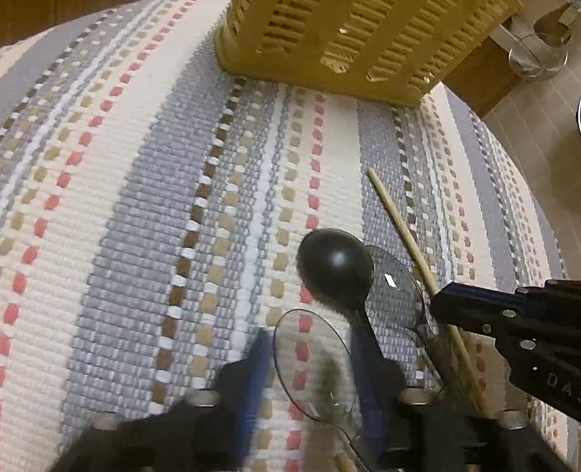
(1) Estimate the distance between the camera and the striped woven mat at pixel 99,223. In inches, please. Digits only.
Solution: 5.0
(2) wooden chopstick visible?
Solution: Yes
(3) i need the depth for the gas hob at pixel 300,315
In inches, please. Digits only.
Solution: Not in the image
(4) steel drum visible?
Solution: No
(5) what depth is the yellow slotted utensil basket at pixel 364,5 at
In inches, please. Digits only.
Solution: 6.4
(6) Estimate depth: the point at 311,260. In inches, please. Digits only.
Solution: 6.0
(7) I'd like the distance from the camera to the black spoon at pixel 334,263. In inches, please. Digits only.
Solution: 6.0
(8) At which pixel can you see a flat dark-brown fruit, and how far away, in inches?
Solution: No flat dark-brown fruit visible
